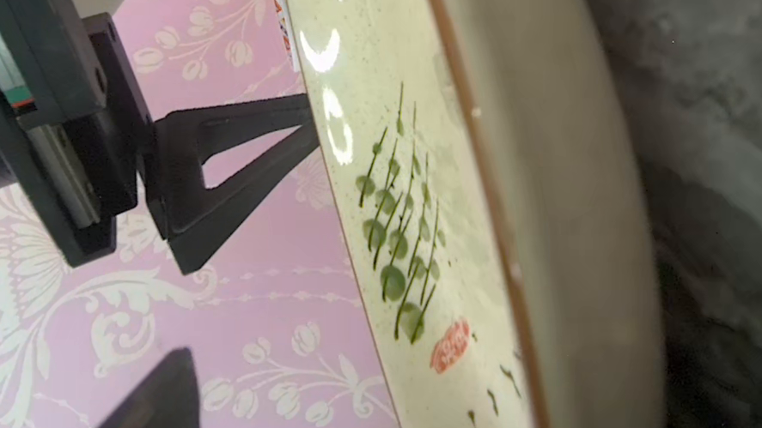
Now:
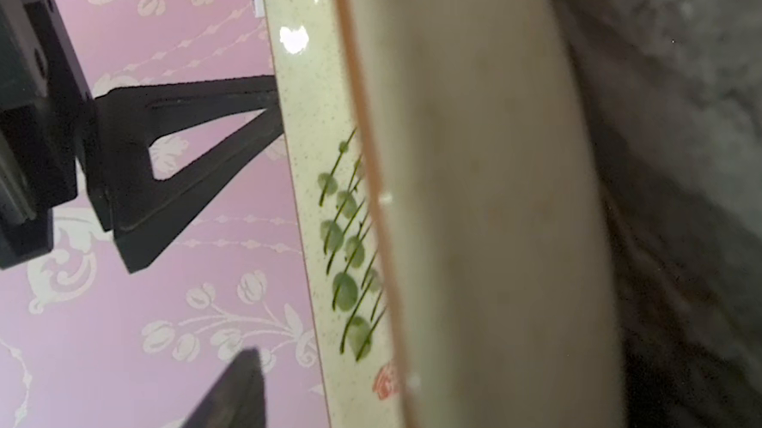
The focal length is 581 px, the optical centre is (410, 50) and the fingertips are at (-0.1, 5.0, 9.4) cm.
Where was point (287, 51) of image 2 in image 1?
[317, 71]
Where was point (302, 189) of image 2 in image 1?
[342, 194]
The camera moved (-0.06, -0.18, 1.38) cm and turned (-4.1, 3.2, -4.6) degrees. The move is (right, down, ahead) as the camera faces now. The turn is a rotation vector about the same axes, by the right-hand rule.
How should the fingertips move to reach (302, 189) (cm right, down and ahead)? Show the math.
Same point in image 1: (342, 194)
Lens distortion: small, but non-square pixels can throw off triangulation
Estimated depth ≈ 18.5 cm
Right of the camera ≈ -3.4 cm
Down from the camera ≈ 4.2 cm
Offset = (right, down, depth) - fingertips = (-3.4, 4.2, 18.5) - (-0.1, 5.0, 9.4) = (-3.3, -0.8, 9.1) cm
Is that point where the fingertips would close? no
